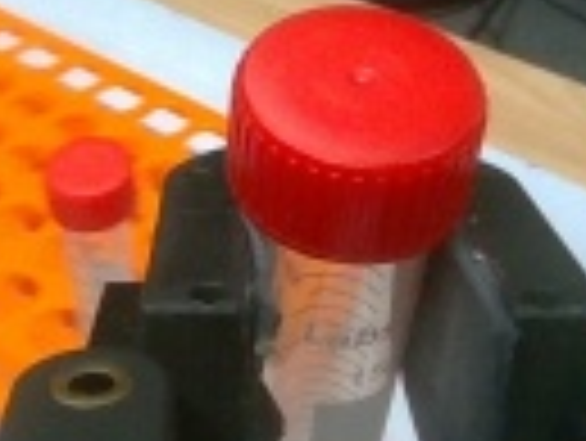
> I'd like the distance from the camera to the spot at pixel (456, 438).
approximately 8.6cm
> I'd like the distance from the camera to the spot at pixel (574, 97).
approximately 48.0cm
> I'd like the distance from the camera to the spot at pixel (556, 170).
approximately 43.9cm
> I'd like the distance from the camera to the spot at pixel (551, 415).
approximately 7.7cm
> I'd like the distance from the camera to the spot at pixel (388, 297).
approximately 8.5cm
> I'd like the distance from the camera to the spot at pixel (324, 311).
approximately 8.4cm
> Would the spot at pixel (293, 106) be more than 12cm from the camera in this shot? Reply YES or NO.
NO
